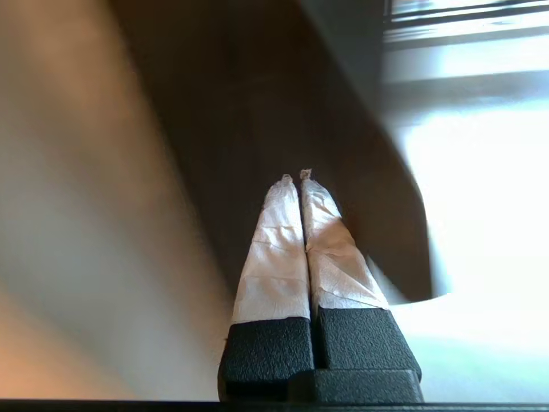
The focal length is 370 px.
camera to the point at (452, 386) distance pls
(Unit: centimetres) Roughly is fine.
Roughly 94 centimetres.
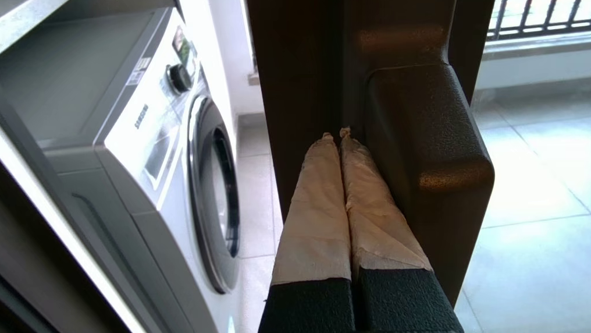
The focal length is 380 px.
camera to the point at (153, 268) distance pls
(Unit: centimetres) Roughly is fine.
Roughly 68 centimetres.
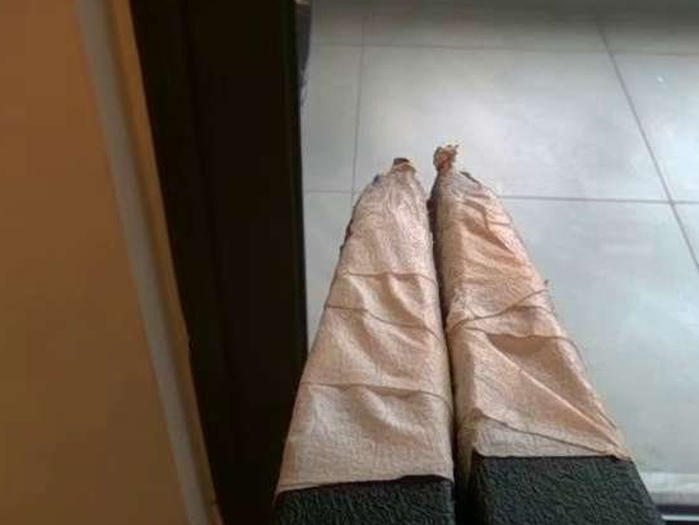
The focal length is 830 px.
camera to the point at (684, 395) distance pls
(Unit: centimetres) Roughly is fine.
Roughly 121 centimetres.
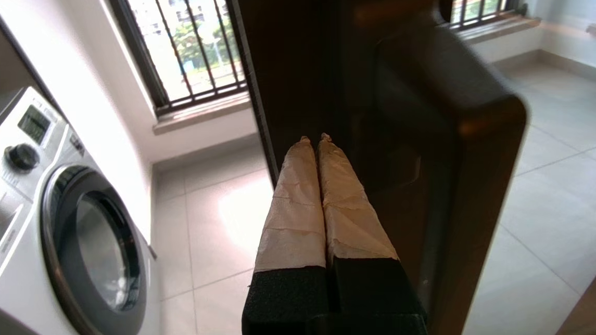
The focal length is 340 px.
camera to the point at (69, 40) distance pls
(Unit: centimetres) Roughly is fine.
Roughly 131 centimetres.
